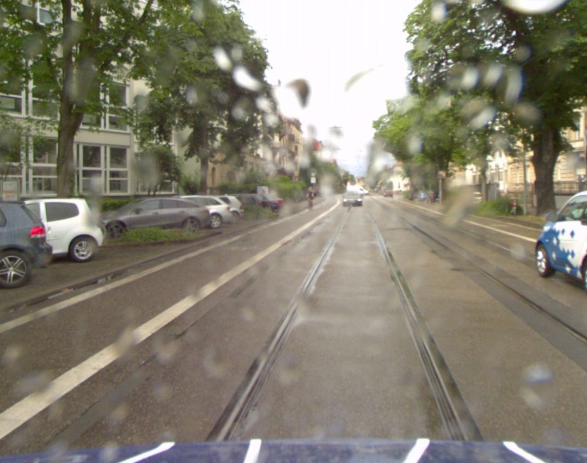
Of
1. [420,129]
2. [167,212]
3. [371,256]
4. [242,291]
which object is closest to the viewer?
[242,291]

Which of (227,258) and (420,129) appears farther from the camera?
(420,129)

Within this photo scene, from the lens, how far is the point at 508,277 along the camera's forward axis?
9754mm

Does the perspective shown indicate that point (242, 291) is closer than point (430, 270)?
Yes

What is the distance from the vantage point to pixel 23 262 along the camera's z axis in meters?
8.07

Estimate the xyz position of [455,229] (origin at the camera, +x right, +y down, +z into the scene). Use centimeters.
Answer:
(633, -15, 2035)

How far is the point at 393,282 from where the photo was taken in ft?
30.2

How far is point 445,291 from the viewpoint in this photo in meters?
8.26

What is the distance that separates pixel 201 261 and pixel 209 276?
2.17 meters

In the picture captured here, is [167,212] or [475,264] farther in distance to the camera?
[167,212]

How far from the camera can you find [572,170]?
46.2m

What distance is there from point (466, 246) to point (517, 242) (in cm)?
199

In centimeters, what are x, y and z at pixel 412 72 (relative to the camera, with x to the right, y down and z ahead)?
(691, -954, 2941)

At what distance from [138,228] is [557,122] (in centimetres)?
1856

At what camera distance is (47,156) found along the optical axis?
24388 mm

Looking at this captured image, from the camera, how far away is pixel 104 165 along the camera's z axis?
90.1ft

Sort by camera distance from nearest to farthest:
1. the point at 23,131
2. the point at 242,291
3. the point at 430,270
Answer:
the point at 242,291 → the point at 430,270 → the point at 23,131

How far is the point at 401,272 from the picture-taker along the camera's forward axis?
393 inches

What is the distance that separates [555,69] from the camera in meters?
24.1

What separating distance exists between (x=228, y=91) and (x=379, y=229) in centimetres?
1009

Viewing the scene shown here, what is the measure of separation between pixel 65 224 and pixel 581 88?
22567 mm

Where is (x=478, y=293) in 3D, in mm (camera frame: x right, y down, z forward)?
(2847, 939, 8104)

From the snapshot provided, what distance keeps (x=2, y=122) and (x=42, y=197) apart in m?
3.84
